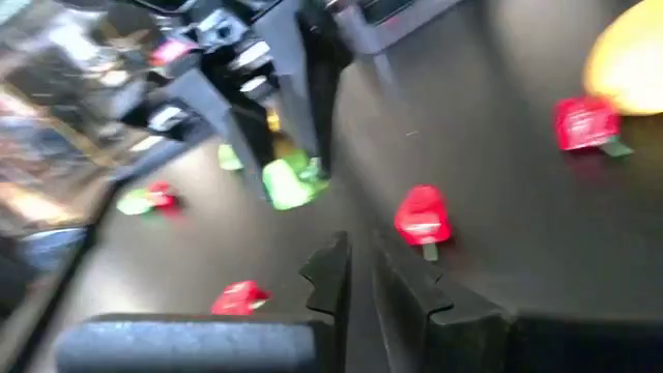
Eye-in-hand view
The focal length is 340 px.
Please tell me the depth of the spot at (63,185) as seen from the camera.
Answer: Roughly 375.5 centimeters from the viewpoint.
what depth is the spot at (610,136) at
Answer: 18.5 centimeters from the camera.
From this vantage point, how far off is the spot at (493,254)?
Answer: Maybe 18.0 centimeters.
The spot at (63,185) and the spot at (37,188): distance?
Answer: Roughly 22.2 centimeters.
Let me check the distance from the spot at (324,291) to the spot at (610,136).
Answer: Somewhere around 20.2 centimeters.
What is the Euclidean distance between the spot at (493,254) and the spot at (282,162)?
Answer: roughly 12.2 centimeters
